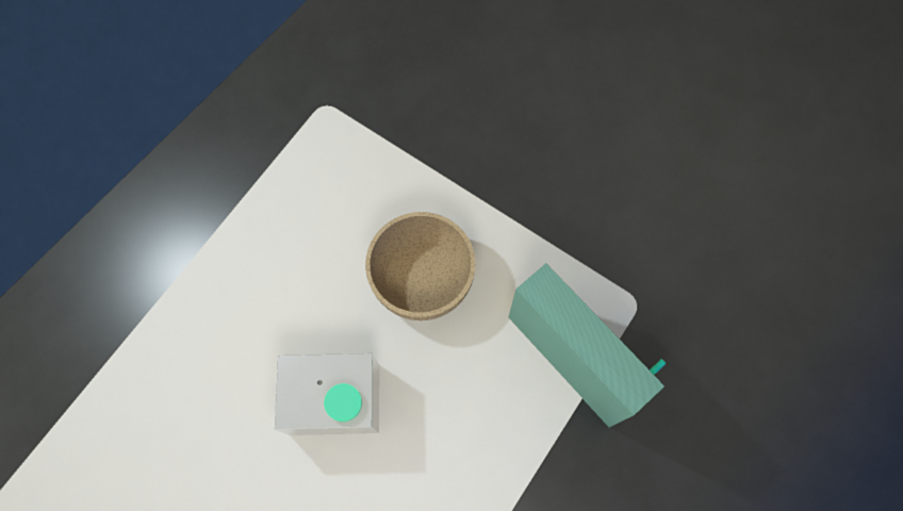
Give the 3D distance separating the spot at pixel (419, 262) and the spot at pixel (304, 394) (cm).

19.1

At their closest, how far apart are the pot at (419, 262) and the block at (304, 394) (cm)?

4.8

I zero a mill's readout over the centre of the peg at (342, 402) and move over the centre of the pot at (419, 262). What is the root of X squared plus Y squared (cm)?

15.6

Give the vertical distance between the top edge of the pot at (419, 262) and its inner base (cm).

4.8

